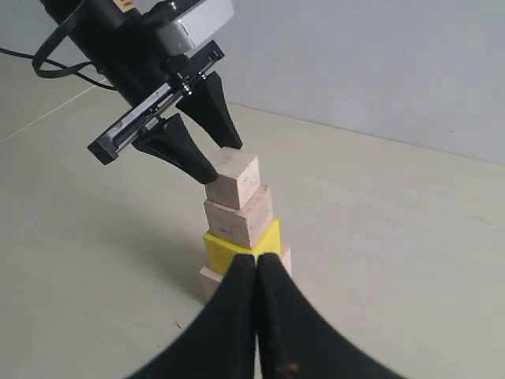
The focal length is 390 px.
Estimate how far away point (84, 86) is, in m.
0.979
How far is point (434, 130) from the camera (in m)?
0.669
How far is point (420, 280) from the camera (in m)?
0.510
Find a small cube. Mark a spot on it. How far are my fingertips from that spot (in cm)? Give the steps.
Where the fingertips would meet: pixel (256, 282), depth ≈ 12.0 cm
Small cube: pixel (237, 167), depth ≈ 35.6 cm
Forward = object depth - fingertip depth = 35.6 - 12.0 = 23.6 cm
Right of the fingertips ≈ -1.4 cm
Down from the fingertips ≈ -3.9 cm
Distance = √(forward² + right² + down²) = √(23.6² + (-1.4)² + (-3.9)²) = 24.0 cm
